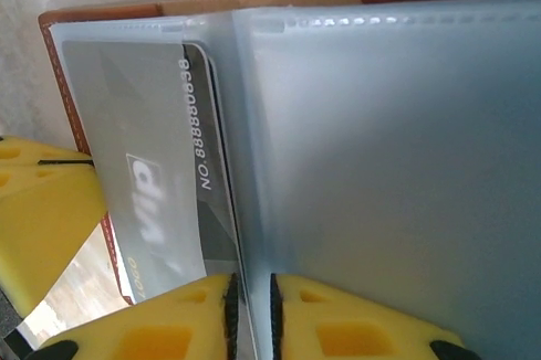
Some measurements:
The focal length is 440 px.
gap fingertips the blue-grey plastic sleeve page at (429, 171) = 5.1 centimeters.
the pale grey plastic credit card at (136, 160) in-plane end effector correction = Left 3.0 centimeters, up 1.8 centimeters.
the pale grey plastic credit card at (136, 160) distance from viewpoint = 10.9 centimeters.
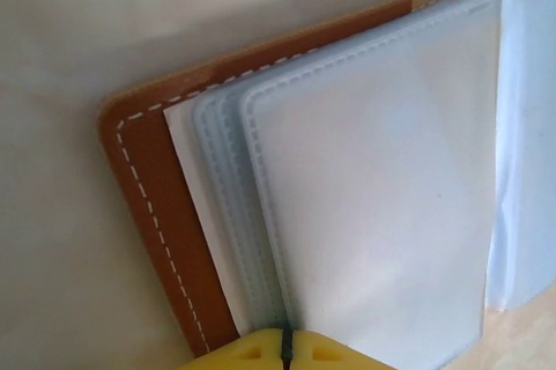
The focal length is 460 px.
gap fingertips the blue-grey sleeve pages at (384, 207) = 3.6 centimeters.
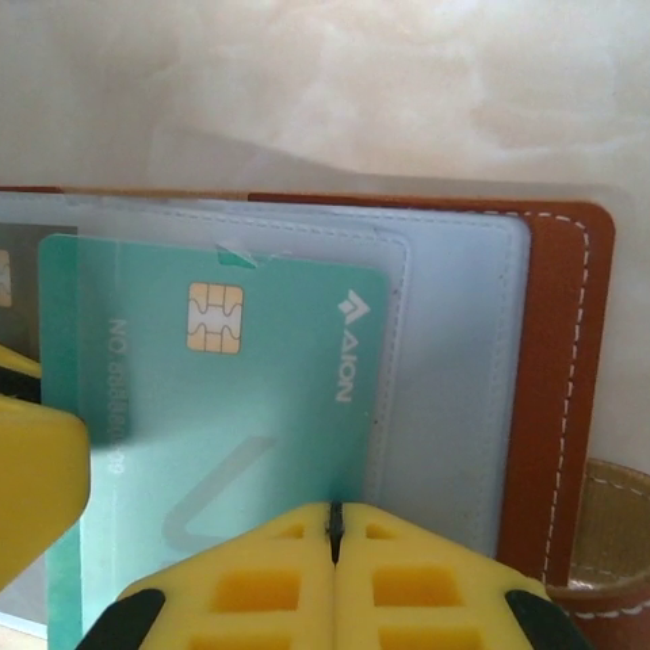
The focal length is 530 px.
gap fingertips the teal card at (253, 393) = 2.9 centimeters.
